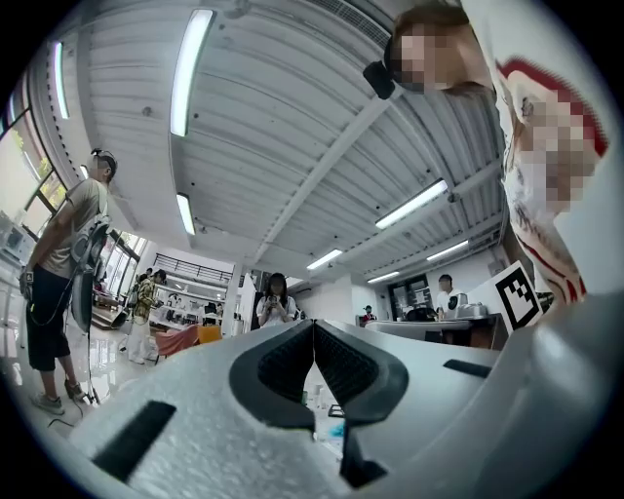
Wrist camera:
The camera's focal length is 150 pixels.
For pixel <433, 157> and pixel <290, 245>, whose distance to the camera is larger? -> pixel <290, 245>
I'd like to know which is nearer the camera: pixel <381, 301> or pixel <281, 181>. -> pixel <281, 181>
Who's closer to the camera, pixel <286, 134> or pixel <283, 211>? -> pixel <286, 134>
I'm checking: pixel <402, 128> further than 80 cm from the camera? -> Yes
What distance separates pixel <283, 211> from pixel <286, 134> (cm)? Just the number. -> 137
